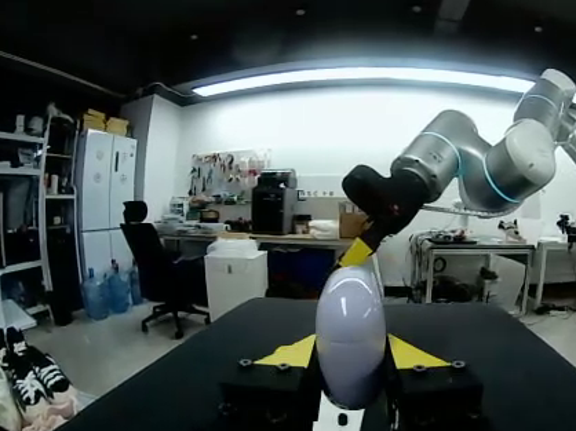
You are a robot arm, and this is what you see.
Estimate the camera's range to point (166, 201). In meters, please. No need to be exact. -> 3.8m
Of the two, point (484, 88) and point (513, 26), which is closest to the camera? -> Point (513, 26)
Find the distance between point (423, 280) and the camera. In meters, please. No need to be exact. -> 2.4m
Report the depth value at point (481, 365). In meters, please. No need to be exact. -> 0.3m
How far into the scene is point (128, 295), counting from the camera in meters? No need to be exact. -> 2.7m
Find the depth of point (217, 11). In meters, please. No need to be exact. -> 2.7m
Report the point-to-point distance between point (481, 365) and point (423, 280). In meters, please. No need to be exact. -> 2.3m
